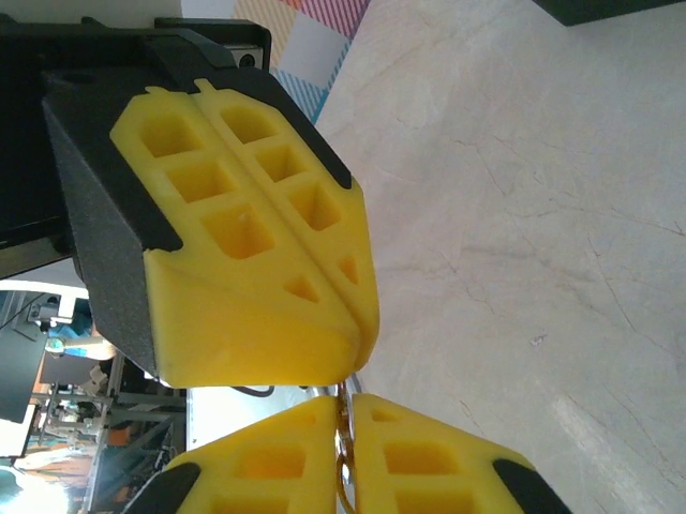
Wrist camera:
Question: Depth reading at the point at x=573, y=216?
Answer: 249 mm

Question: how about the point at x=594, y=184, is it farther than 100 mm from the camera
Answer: Yes

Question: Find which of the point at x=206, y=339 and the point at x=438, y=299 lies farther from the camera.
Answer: The point at x=438, y=299

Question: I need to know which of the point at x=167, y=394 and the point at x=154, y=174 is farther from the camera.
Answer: The point at x=167, y=394

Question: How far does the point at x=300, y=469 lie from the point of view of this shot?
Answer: 72 mm

